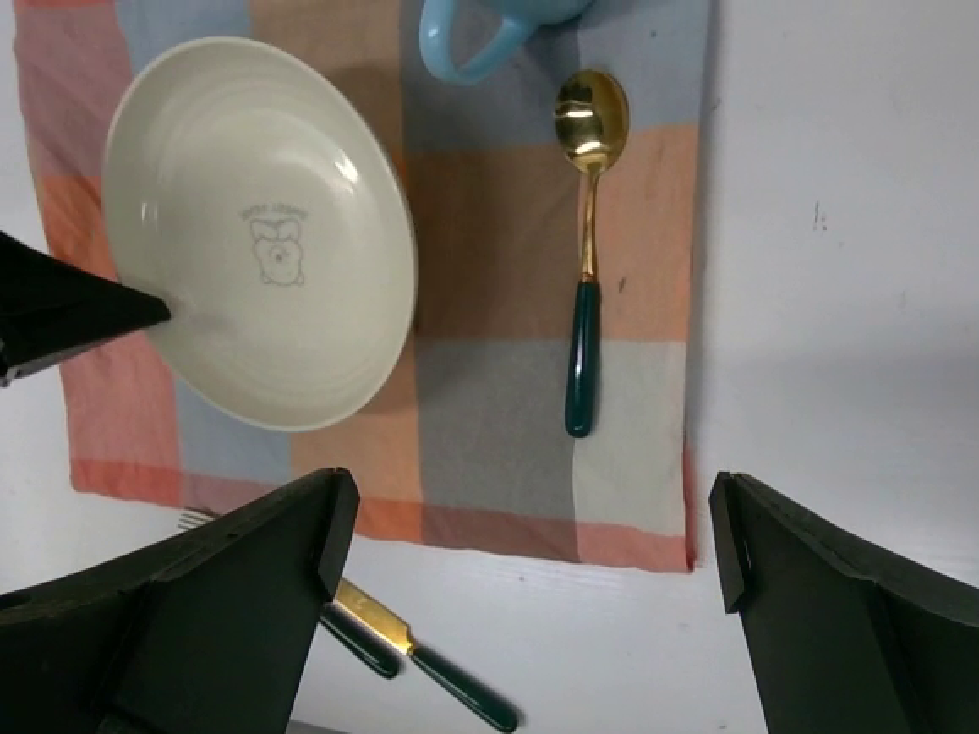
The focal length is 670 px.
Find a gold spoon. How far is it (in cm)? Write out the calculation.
Pixel: (592, 102)
Edge pixels: (591, 71), (591, 425)
Apparent size = 425 - 71 = 354 px
Physical size ≈ 17.8 cm
Depth = focal length · physical size / apparent size = 670 · 17.8 / 354 = 33.7 cm
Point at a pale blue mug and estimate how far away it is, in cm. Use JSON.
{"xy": [513, 38], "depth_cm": 31.4}
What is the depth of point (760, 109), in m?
0.31
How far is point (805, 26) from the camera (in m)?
0.30
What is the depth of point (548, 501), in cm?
38.1
